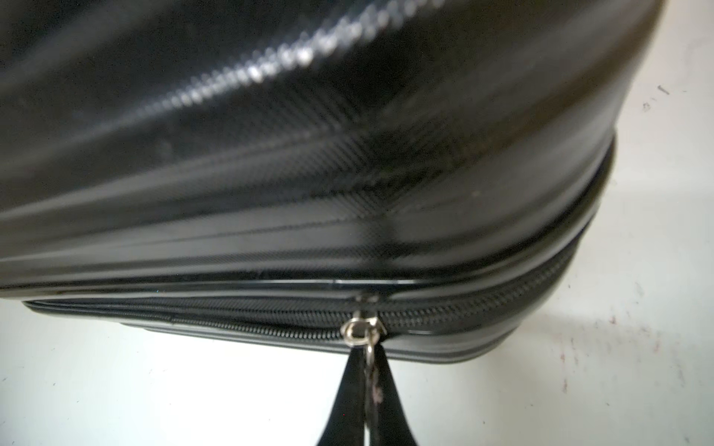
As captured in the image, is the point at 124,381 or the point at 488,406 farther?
the point at 124,381

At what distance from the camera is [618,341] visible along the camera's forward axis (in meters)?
0.138

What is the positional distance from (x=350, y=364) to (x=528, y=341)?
12.9 centimetres

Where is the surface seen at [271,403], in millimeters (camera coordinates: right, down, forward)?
(-62, 122, 178)

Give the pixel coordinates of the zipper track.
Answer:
[270,329]

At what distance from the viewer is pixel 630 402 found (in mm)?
124

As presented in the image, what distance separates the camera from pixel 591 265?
161 mm

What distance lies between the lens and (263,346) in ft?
0.672

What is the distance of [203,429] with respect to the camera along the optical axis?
184 millimetres

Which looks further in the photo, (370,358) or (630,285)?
(630,285)

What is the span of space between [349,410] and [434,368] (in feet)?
0.374

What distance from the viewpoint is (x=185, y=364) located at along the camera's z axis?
21.9cm

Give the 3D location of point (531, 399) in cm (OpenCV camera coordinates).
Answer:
(9.4, 9.1, 13.6)

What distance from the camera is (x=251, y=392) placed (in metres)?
0.187

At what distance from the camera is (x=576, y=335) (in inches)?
5.70

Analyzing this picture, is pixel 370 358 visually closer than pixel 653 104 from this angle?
Yes

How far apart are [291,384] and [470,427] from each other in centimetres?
11.8

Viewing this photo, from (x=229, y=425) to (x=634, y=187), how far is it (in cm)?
33.3
